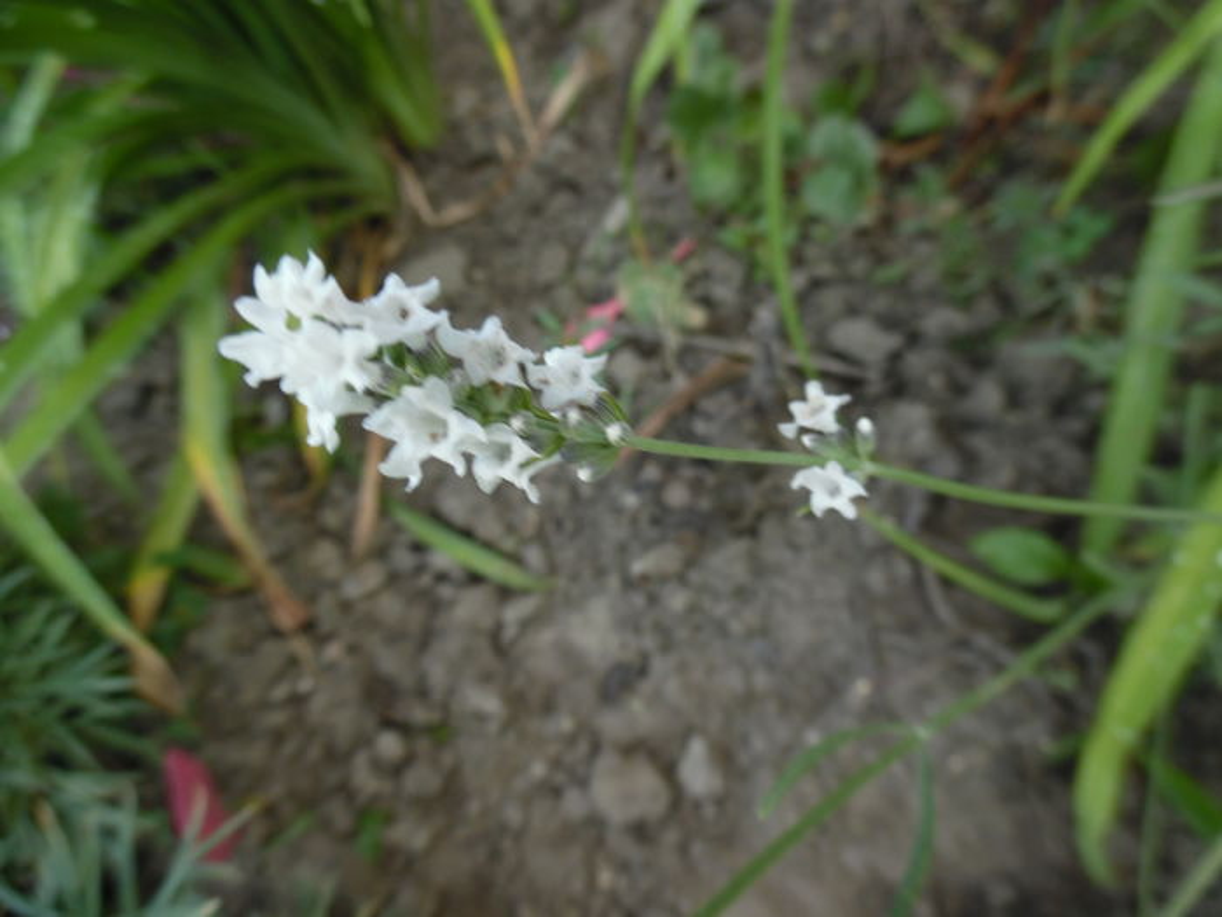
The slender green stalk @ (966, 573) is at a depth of 7.3 inches.
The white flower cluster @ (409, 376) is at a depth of 4.6 inches.
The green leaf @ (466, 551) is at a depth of 7.9 inches.
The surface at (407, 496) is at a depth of 8.3 inches.
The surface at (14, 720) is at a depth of 6.8 inches.
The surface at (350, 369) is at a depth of 4.4 inches.
